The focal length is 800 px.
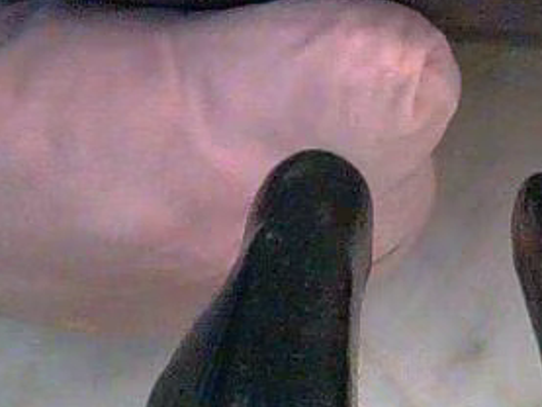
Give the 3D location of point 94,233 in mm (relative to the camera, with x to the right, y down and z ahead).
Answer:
(-92, 15, 424)

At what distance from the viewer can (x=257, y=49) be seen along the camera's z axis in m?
0.358

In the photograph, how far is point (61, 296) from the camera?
48.5 centimetres

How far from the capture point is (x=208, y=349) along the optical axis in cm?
6.5

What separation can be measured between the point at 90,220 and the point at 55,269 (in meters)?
0.057

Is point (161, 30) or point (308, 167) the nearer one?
point (308, 167)

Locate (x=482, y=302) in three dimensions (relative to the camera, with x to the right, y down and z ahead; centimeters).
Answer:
(17.5, 8.2, 64.8)

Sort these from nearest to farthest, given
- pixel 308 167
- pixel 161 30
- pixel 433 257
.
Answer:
pixel 308 167 < pixel 161 30 < pixel 433 257

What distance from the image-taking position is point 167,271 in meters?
0.449

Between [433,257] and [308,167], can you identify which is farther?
[433,257]

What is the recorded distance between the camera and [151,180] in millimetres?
395

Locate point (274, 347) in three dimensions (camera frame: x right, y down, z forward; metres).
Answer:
(0.000, 0.011, 0.064)

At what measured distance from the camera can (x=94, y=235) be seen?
0.424m

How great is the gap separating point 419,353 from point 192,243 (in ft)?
0.953

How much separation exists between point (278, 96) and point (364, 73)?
0.041 m

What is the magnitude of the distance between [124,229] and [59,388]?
12.62 inches

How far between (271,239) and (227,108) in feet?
0.984

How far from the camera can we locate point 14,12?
1.297 ft

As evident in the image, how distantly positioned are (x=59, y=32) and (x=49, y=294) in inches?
6.72

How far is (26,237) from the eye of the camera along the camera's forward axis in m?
0.434

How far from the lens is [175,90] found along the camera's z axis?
14.76 inches

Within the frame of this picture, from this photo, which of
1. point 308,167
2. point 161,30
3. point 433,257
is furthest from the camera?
point 433,257
